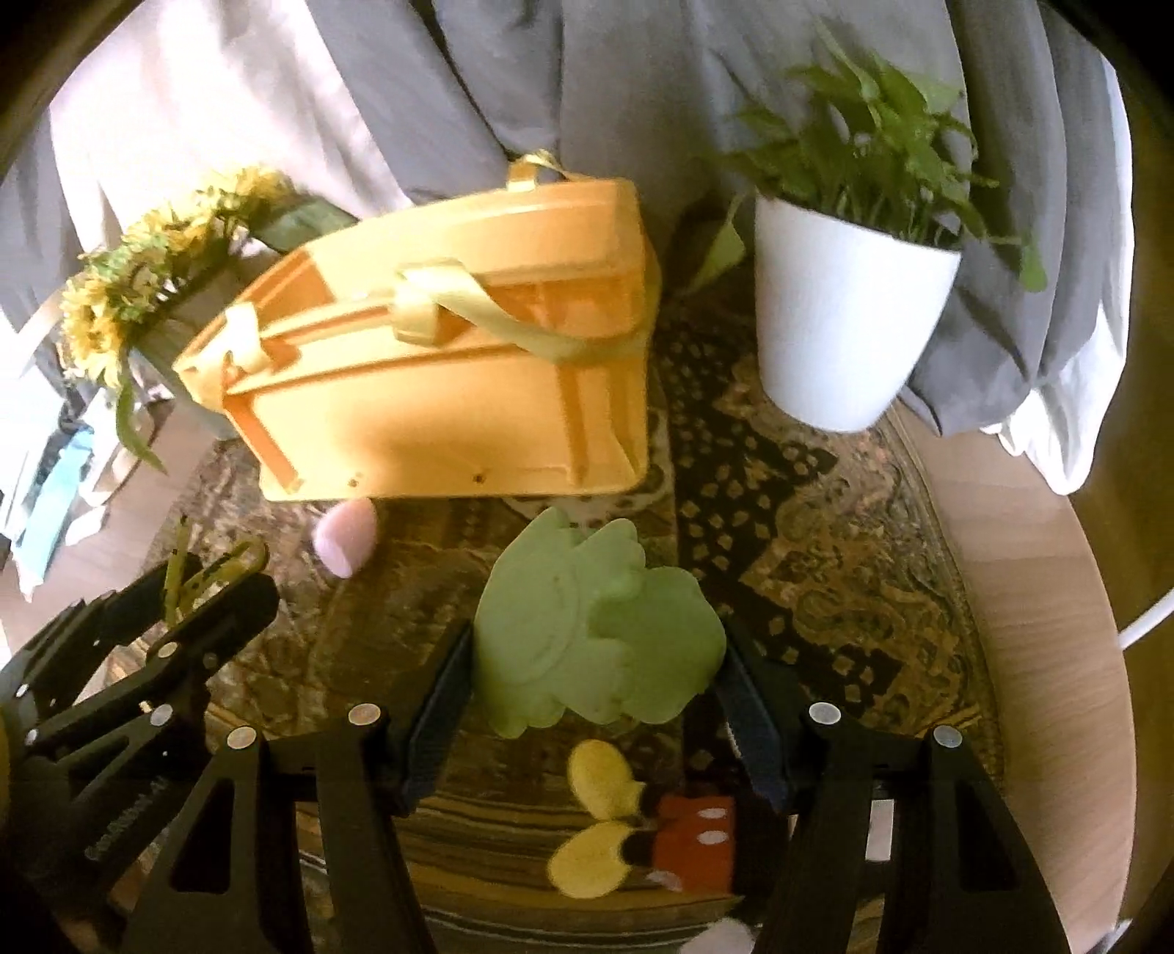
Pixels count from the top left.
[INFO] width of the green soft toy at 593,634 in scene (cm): 6
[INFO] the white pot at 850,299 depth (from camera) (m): 0.20
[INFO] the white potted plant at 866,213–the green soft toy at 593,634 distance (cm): 28
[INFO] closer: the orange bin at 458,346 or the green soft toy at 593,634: green soft toy
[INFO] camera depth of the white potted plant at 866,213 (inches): 8
